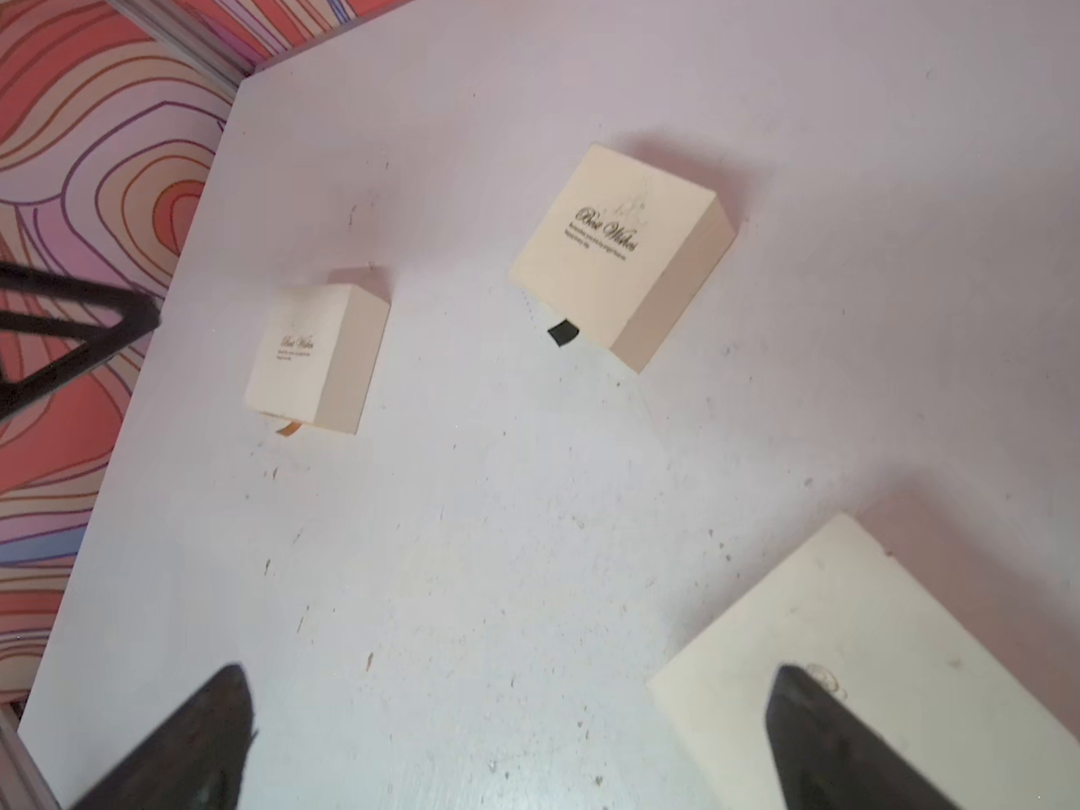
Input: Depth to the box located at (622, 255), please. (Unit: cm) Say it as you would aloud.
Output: Twenty-seven centimetres
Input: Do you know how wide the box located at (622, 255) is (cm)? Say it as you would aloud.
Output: Nine centimetres
